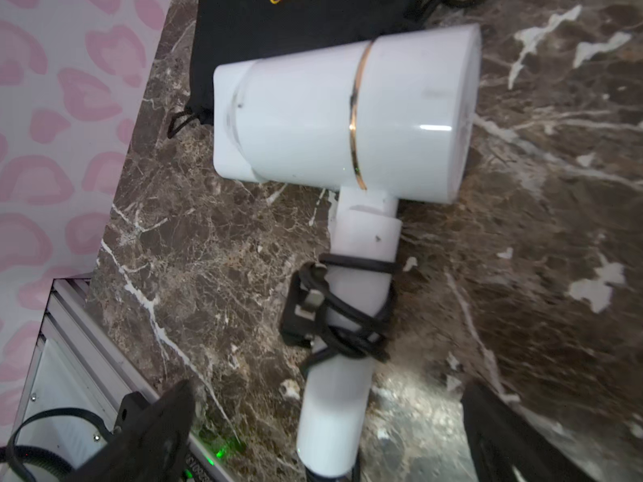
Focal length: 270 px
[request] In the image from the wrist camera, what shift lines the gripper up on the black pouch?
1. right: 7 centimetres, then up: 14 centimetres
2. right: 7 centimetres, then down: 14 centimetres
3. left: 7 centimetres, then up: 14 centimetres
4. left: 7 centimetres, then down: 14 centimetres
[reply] 3. left: 7 centimetres, then up: 14 centimetres
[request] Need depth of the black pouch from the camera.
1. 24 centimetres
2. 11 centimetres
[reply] 1. 24 centimetres
